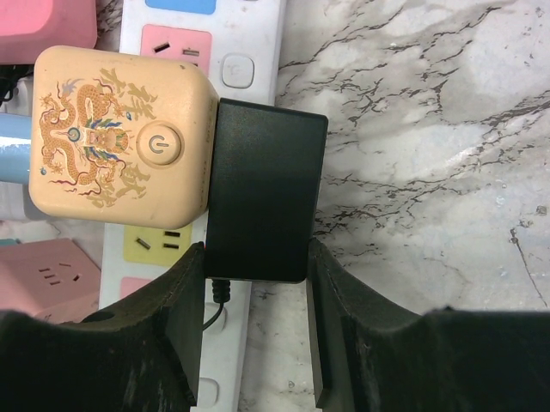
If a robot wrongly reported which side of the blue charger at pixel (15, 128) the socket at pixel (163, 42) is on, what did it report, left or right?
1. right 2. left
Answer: 2.
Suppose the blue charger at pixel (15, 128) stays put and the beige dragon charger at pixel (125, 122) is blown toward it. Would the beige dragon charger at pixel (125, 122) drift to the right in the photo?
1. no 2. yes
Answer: 1.
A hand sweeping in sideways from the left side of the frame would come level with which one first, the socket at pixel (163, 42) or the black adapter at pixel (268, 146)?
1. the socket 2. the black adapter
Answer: 1.
